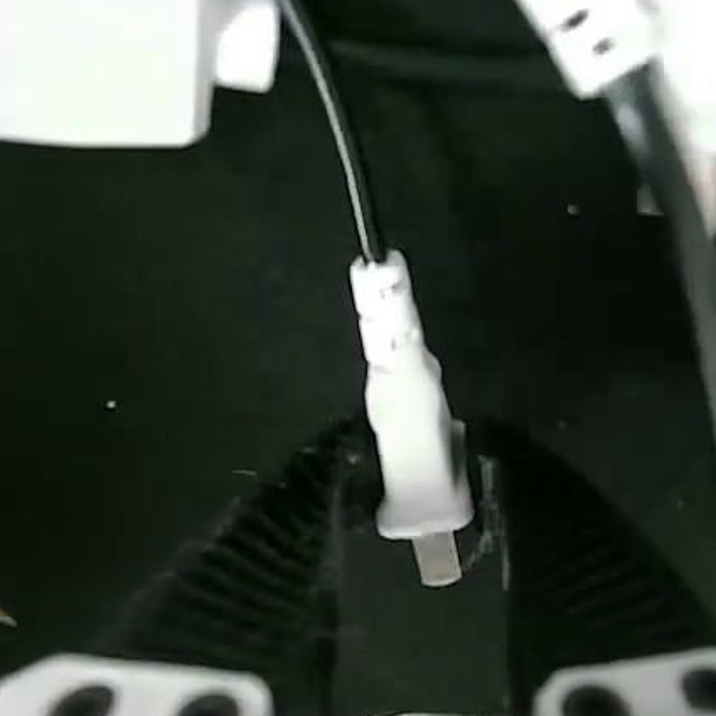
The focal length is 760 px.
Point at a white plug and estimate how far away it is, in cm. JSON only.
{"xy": [425, 507], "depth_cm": 11.9}
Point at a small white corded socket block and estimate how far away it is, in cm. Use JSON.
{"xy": [80, 44], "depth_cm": 8.6}
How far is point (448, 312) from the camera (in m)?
0.135
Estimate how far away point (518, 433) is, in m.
0.127
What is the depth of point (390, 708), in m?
0.239
